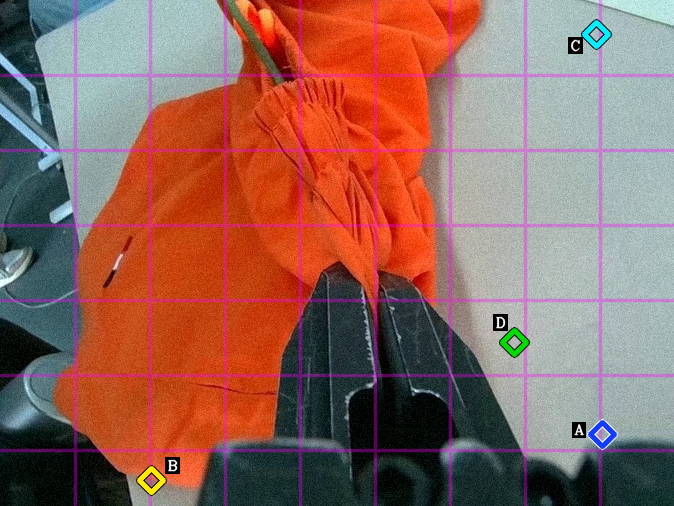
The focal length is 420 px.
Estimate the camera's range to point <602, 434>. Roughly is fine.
Roughly 157 millimetres.
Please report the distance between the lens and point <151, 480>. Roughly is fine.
Roughly 172 millimetres.
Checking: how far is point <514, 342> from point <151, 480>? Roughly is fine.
My estimate is 166 millimetres.
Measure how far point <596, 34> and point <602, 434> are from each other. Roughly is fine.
Roughly 231 millimetres.
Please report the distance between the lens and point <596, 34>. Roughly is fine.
Roughly 251 millimetres from the viewpoint.
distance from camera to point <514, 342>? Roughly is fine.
Somewhere near 182 millimetres.
